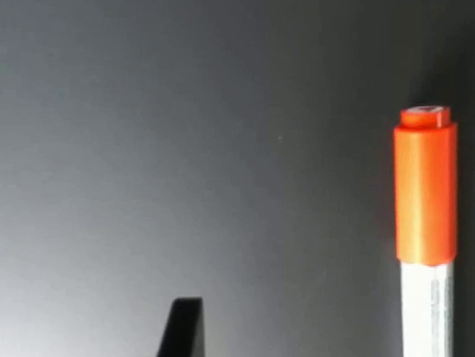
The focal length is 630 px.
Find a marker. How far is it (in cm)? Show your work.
Position in the image: (426, 128)
Edges: (401, 283), (452, 283)
Apparent size = 452 - 401 = 51 px
Physical size ≈ 1.6 cm
Distance from the camera = focal length * physical size / apparent size = 630 * 1.6 / 51 = 19.8 cm
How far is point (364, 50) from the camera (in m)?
0.199
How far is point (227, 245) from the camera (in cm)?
22.0
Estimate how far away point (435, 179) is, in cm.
19.5
